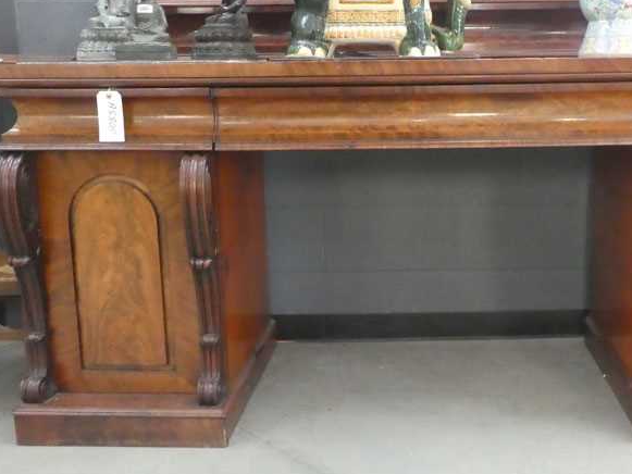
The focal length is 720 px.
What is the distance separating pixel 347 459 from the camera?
1.92 meters

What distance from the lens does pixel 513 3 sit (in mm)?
2268

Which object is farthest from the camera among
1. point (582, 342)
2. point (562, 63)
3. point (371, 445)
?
point (582, 342)

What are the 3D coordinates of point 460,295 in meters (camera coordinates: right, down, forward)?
(0.54, 0.21, 2.62)

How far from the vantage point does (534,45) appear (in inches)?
90.6

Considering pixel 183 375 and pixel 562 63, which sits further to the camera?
pixel 183 375

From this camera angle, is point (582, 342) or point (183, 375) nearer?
point (183, 375)

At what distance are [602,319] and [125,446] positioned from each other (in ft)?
5.04

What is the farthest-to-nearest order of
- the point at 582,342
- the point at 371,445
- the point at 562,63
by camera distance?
the point at 582,342
the point at 371,445
the point at 562,63

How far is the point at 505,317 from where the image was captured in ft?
8.63

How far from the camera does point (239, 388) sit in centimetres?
214

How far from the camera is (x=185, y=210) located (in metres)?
1.85

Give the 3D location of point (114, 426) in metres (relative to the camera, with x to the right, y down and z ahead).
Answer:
(-0.53, 0.50, 2.03)

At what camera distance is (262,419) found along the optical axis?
2.16m

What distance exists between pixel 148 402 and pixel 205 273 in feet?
1.34

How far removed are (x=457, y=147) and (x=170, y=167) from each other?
74 cm

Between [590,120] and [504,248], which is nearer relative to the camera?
[590,120]

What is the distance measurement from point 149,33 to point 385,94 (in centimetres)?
70

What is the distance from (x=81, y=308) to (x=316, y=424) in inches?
28.5

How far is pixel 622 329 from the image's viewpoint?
2116mm

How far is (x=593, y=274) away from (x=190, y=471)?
1481mm

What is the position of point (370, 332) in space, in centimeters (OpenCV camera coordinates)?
(21, 35, 270)

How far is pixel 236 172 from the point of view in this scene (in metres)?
2.18
